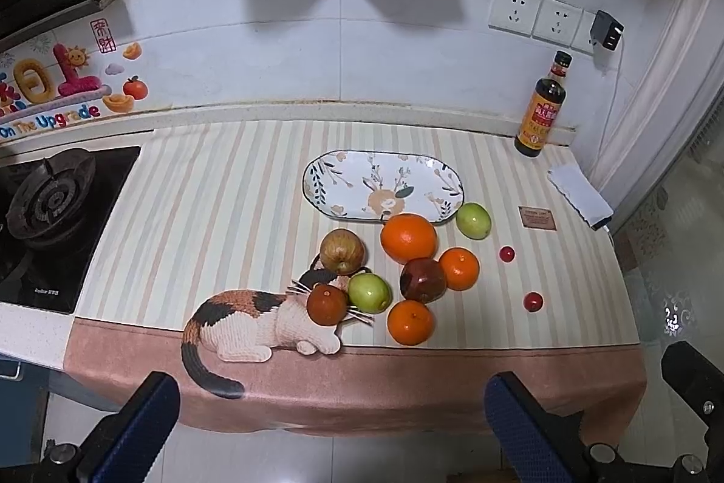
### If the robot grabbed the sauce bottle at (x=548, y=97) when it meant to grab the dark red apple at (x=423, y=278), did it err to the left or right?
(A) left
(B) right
B

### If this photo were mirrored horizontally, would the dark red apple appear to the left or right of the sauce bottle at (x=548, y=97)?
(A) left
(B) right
B

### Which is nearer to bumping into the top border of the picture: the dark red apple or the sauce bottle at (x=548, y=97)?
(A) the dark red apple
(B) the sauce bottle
B

